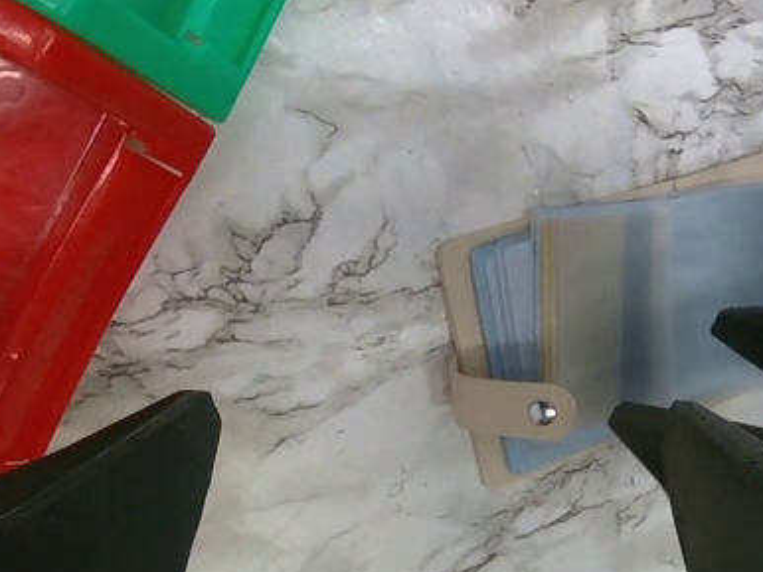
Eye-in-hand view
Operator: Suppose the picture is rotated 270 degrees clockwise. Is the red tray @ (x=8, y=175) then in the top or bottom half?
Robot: Bottom
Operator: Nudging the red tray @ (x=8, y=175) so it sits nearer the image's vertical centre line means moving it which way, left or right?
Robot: Right
